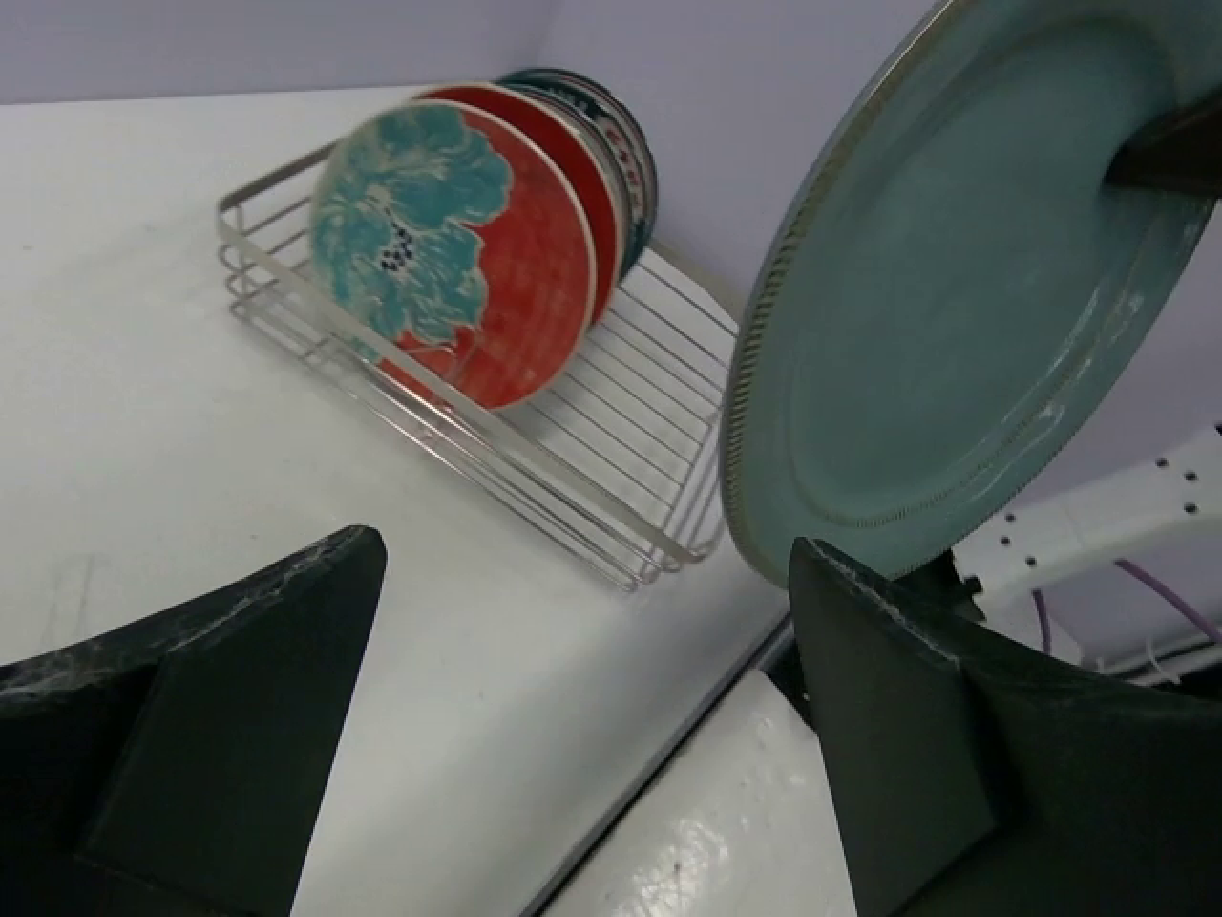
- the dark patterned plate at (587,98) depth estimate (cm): 59.2
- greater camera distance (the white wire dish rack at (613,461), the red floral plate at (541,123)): white wire dish rack
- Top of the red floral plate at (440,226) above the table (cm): 20.6
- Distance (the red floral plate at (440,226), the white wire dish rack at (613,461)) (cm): 24.6
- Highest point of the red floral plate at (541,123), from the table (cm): 21.4
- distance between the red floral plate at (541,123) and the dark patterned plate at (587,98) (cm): 10.5
